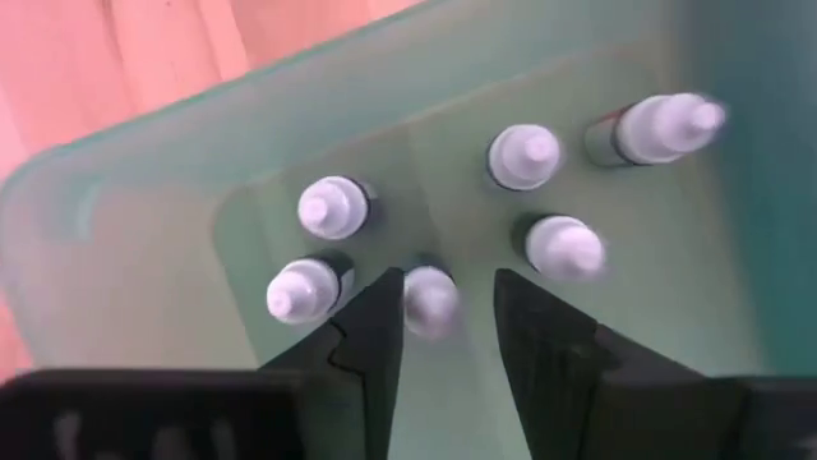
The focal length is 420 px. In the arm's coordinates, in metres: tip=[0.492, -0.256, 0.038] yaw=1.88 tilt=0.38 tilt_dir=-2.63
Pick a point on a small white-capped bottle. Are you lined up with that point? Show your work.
Small white-capped bottle: at (429, 300)
Going straight down, the gripper lands at: (446, 299)
Error right in the image: about -0.004 m
Error up in the image: about -0.001 m
Image right, in the arm's axes = (cos(yaw), sin(yaw)) = (cos(1.88), sin(1.88)) = (-0.304, 0.953)
Image up, in the arm's axes = (-sin(yaw), cos(yaw)) = (-0.953, -0.304)
Move = error right * image right + error up * image up = -0.004 * (-0.304, 0.953) + (-0.001) * (-0.953, -0.304) = (0.002, -0.004) m
Goal = tip + move = (0.492, -0.256) + (0.002, -0.004) = (0.494, -0.260) m
Distance to move = sqrt(0.002^2 + (-0.004)^2) = 0.004 m
Lined up (within 0.02 m)? 0.004 < 0.02, so yes
